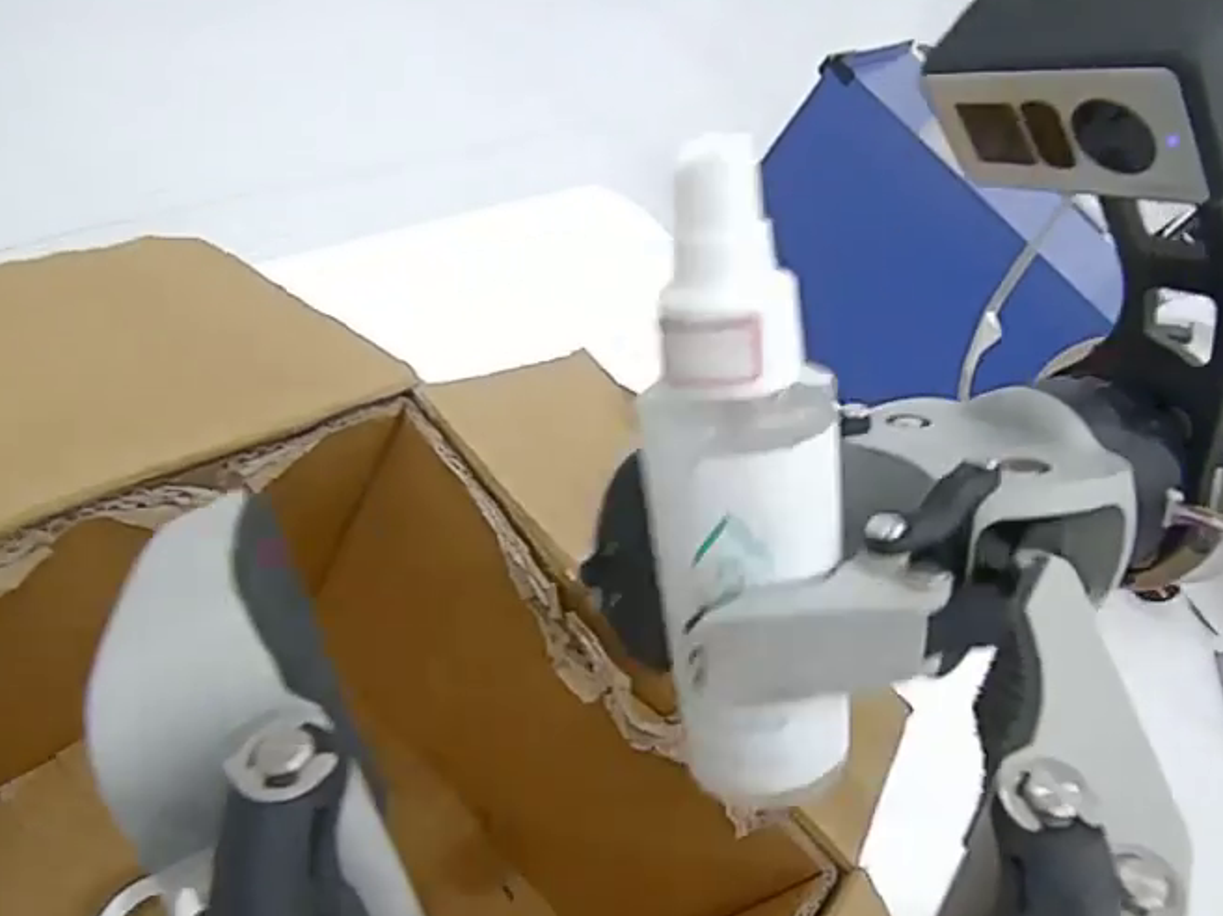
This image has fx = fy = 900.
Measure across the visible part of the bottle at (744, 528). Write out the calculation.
Actual size ≈ 13.6 cm
Opposite edges: (718, 134), (764, 809)
Apparent size = √((764 - 718)² + (809 - 134)²) = 677 px
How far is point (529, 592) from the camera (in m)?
0.322
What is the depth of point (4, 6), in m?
1.457
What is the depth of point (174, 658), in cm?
8.6
